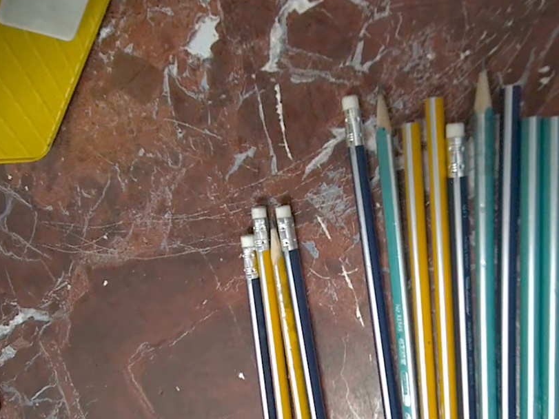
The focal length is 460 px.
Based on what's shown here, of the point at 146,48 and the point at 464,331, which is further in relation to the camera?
the point at 146,48

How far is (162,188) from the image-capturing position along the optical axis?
255mm

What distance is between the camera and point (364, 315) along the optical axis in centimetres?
20.7

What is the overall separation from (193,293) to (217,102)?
0.307 feet

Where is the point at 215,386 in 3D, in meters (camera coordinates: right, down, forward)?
(-0.033, 0.090, 0.254)

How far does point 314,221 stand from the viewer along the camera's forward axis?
8.44 inches

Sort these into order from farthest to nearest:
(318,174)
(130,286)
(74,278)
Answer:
(74,278) → (130,286) → (318,174)

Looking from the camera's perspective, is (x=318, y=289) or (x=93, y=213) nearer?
(x=318, y=289)

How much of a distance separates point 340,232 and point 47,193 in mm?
188

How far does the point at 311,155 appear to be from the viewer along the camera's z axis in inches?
8.32

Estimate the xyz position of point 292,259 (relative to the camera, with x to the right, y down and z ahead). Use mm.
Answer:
(7, 22, 215)

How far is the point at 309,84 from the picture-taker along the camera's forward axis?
0.208 metres

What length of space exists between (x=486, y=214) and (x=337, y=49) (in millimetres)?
90

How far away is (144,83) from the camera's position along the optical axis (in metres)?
0.253

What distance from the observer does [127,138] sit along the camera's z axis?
26.3 cm

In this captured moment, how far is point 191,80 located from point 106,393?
18.5 centimetres

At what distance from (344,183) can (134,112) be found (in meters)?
0.123

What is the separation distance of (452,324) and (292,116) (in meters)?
0.110

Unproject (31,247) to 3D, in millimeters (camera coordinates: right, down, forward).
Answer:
(-152, 23, 312)

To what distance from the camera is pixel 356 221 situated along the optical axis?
204 mm

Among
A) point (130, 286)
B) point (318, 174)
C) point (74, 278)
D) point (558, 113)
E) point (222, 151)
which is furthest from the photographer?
point (74, 278)

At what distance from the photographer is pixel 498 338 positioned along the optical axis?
0.572ft

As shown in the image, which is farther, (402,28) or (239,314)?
(239,314)
